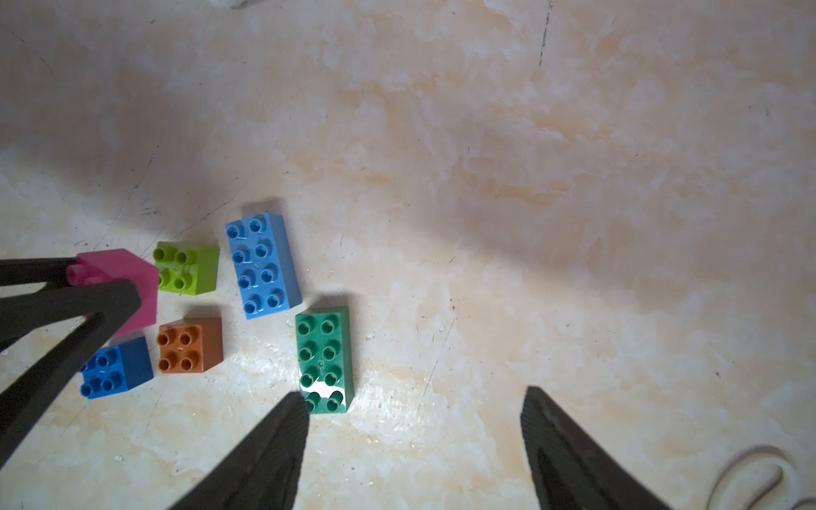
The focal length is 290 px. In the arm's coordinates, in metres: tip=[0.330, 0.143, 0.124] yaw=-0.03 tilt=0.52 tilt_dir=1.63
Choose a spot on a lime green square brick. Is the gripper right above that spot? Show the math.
Lime green square brick: at (185, 262)
Going straight down, the gripper lands at: (418, 333)
Offset right in the image ≈ -0.165 m
Offset up in the image ≈ 0.047 m
Image right, in the arm's axes = (cos(yaw), sin(yaw)) = (cos(-0.03), sin(-0.03)) = (1.000, -0.030)
Image up, in the arm's axes = (-sin(yaw), cos(yaw)) = (0.030, 1.000)
Move = offset right × image right + offset up × image up = -0.165 × (1.000, -0.030) + 0.047 × (0.030, 1.000) = (-0.164, 0.052) m
Target = tip + move = (0.330, 0.143) + (-0.164, 0.052) = (0.166, 0.195) m
Length of the move = √((-0.164)² + 0.052²) = 0.172 m
Lined up (within 0.02 m)? 0.172 ≥ 0.02, so no
